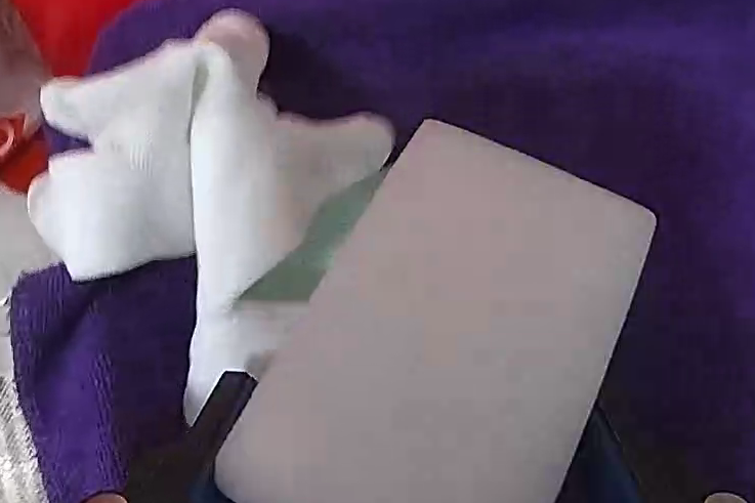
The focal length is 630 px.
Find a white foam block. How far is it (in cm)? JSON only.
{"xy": [410, 431], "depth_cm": 9.2}
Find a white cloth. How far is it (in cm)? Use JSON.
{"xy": [187, 163], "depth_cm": 11.7}
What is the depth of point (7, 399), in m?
0.154
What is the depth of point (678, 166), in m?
0.207
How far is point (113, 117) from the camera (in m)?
0.113
